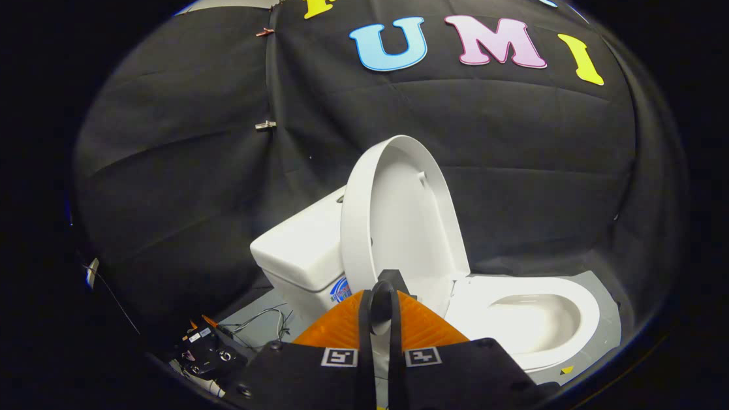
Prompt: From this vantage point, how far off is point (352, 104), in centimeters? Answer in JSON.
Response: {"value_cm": 77.5}

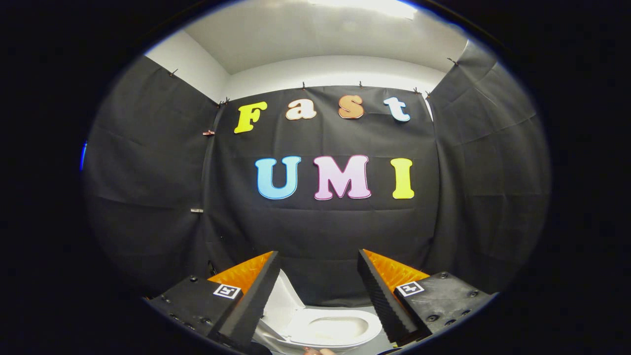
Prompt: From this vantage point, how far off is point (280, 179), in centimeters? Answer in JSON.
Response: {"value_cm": 103.4}

